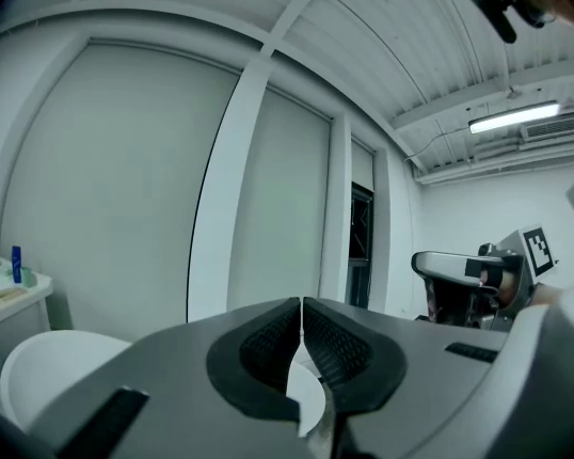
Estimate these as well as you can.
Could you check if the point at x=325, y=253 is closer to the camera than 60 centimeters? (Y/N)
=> N
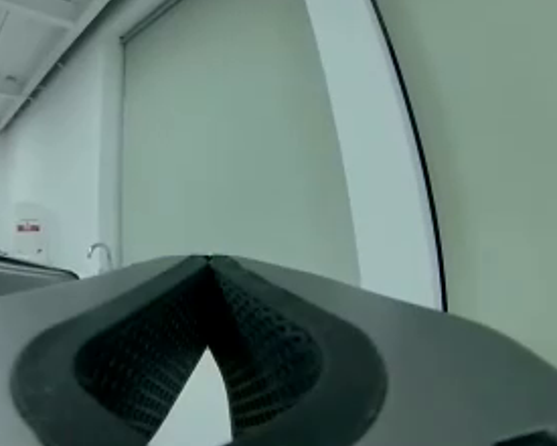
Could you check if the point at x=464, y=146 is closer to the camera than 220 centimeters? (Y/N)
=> Y
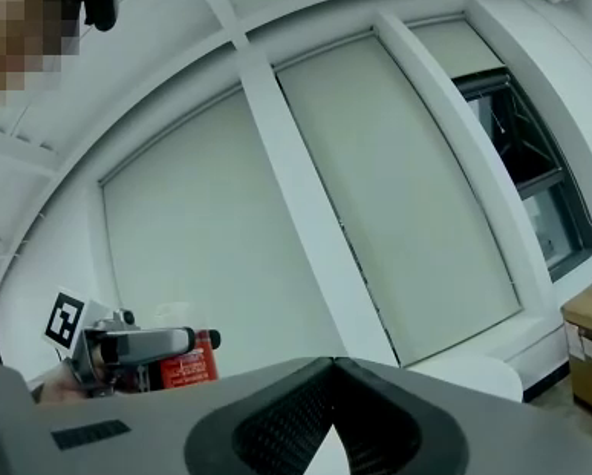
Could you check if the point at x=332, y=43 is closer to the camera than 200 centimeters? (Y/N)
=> Y
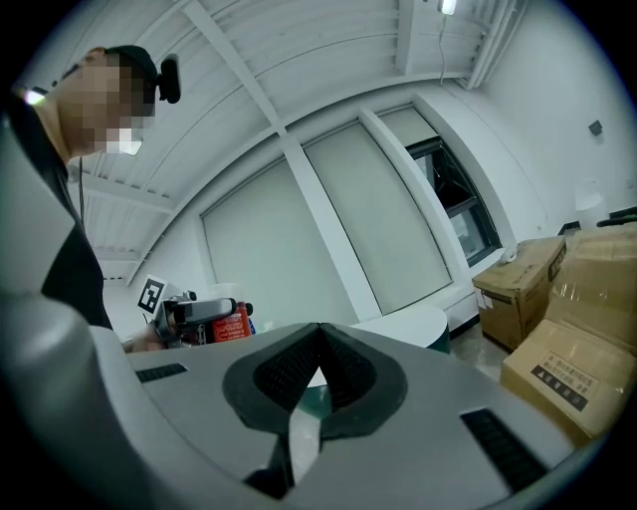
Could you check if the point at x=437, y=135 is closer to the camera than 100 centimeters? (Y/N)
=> N
